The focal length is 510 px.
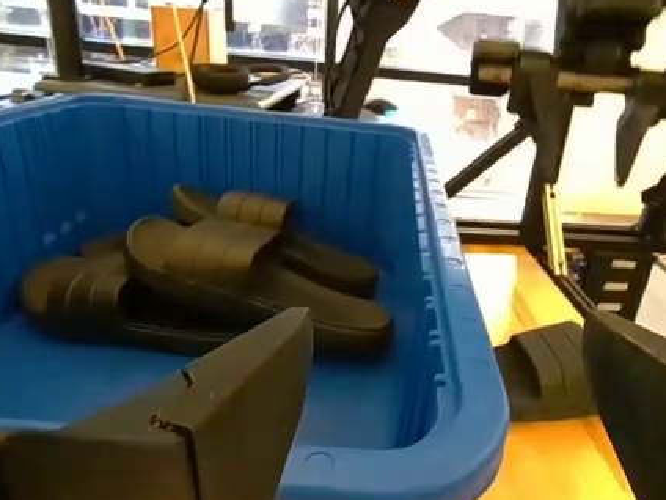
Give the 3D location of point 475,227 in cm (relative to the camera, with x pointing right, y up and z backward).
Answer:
(26.0, 4.2, -90.5)

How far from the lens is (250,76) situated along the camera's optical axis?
3.839 ft

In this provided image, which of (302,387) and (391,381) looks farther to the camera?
(391,381)

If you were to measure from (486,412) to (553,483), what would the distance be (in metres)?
0.29

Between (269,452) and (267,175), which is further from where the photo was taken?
(267,175)

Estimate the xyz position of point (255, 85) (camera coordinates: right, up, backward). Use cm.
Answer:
(-17.0, 36.7, -116.3)

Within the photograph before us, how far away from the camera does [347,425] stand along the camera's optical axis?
0.42 meters

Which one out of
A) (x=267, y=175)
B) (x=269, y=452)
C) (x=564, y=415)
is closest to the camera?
(x=269, y=452)

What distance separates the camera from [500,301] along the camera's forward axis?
2.264 feet

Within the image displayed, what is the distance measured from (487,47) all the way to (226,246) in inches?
11.31

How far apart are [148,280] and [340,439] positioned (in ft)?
0.74

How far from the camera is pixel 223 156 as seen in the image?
60.2 centimetres

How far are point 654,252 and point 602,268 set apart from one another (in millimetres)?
109

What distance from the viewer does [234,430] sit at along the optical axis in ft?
0.23

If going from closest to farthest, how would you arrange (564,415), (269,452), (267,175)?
(269,452) < (564,415) < (267,175)

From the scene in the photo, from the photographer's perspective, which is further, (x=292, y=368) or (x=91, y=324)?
(x=91, y=324)

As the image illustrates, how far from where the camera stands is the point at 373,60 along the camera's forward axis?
0.67 meters

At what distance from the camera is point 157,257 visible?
492 millimetres

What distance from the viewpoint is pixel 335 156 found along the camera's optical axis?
0.61 m

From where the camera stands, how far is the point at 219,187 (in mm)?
616

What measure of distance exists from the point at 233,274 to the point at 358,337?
129 millimetres

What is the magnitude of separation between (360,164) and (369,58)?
0.531ft

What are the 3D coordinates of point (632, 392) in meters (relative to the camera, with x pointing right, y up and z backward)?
(0.051, -0.024, -0.081)
